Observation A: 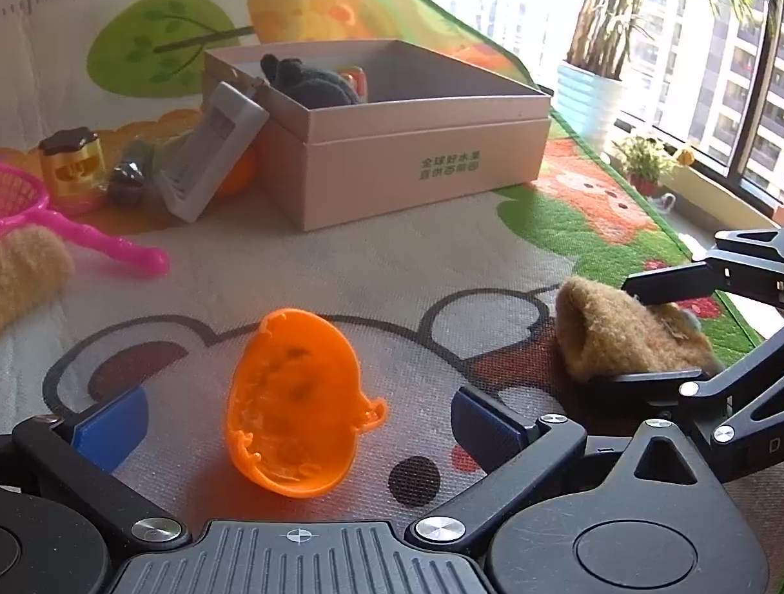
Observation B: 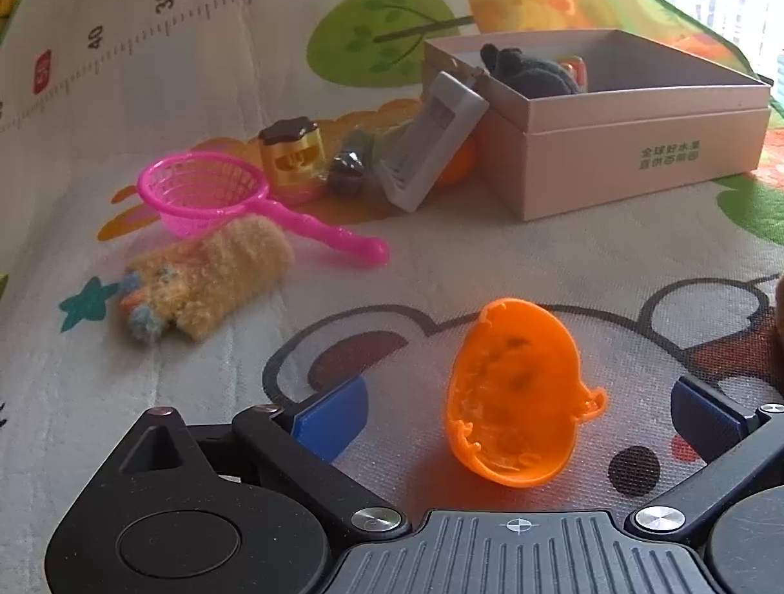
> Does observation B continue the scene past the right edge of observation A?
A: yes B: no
B: no
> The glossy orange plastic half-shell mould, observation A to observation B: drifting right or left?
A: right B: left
A: right
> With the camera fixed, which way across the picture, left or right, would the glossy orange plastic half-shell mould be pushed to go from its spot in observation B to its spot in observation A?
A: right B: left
B: left
